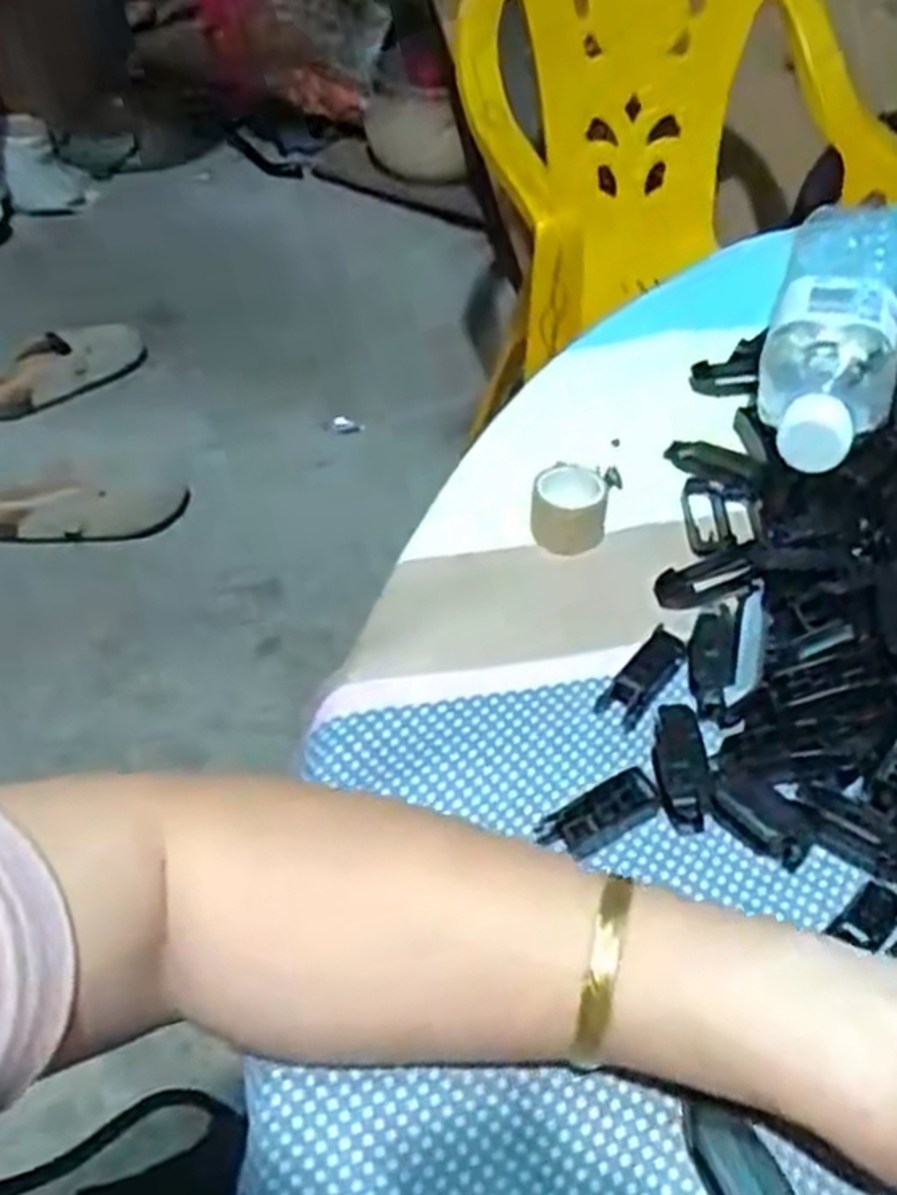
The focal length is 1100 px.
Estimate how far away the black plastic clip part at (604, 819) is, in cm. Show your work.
Endpoints: (542, 846), (648, 777)
Real span ≈ 4.6 cm
Span in pixels = √((648 - 542)² + (846 - 777)²) = 126 px
Depth = focal length · real span / span in pixels = 1100 · 4.6 / 126 = 40.2 cm
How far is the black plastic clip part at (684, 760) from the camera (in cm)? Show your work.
Endpoints: (672, 704), (690, 831)
Real span ≈ 4.8 cm
Span in pixels = √((690 - 672)² + (831 - 704)²) = 128 px
Depth = focal length · real span / span in pixels = 1100 · 4.8 / 128 = 41.2 cm
